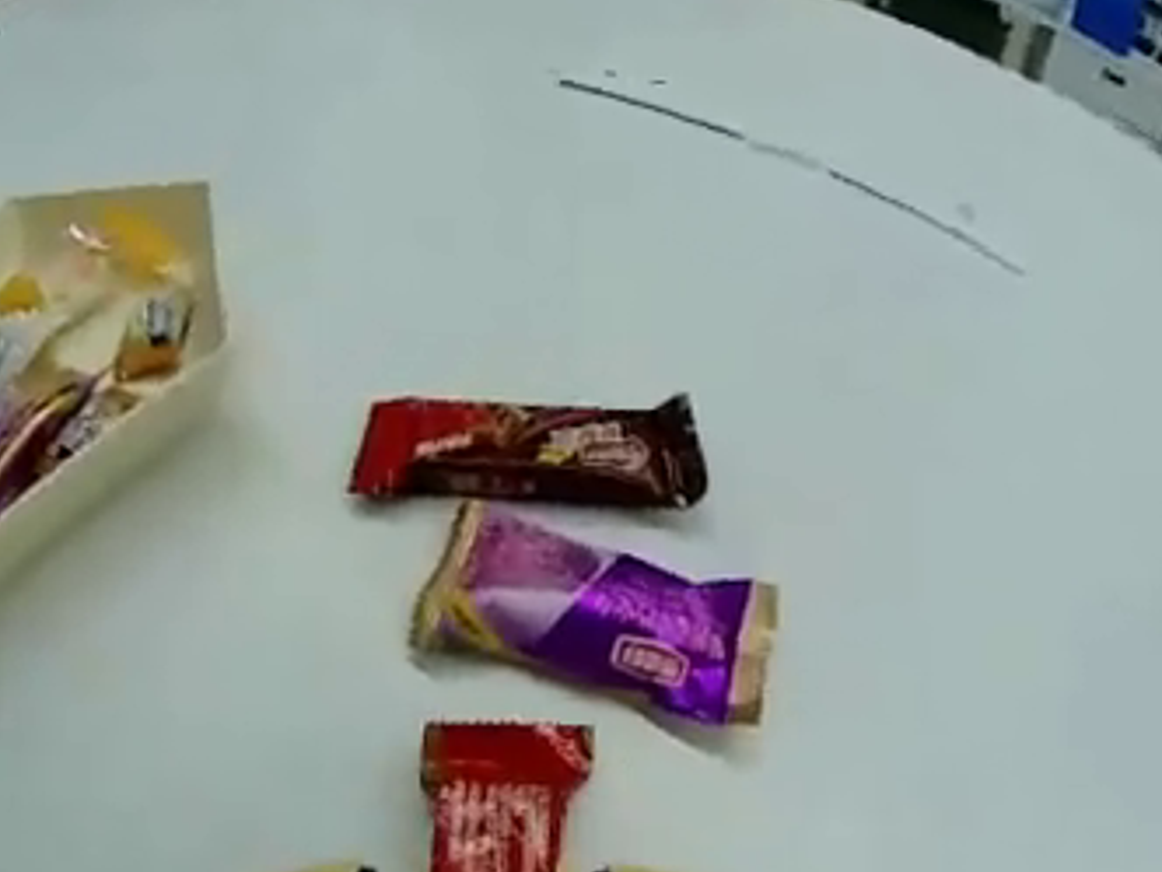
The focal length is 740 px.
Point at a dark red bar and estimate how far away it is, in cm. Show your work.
Pixel: (530, 446)
Endpoints: (358, 453), (701, 453)
Span in pixels = 701 - 358 = 343 px
Actual span: about 9.7 cm
Distance from the camera = focal length * actual span / span in pixels = 740 * 9.7 / 343 = 20.9 cm
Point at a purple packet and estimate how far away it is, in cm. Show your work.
Pixel: (596, 621)
Endpoints: (434, 574), (767, 659)
Span in pixels = sqrt((767 - 434)^2 + (659 - 574)^2) = 344 px
Actual span: about 8.4 cm
Distance from the camera = focal length * actual span / span in pixels = 740 * 8.4 / 344 = 18.1 cm
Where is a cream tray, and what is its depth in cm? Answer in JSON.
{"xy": [22, 397], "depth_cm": 20.0}
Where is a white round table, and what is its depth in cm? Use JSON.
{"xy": [1065, 565], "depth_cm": 19.2}
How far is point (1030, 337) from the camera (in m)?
0.261
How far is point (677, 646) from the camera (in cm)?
16.8
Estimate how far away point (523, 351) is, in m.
0.241
